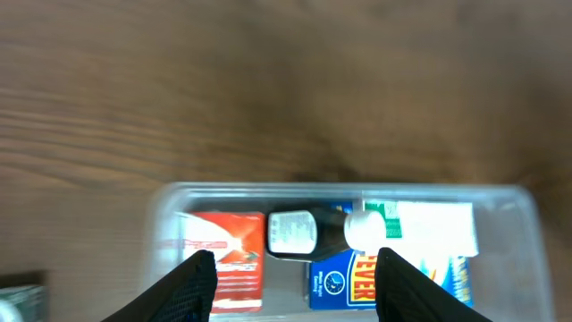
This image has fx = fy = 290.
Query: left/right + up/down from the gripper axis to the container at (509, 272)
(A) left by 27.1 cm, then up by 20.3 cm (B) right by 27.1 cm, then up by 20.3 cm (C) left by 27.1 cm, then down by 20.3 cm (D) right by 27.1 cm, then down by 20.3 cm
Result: (D)
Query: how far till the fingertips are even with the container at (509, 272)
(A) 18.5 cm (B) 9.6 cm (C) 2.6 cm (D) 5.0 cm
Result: (A)
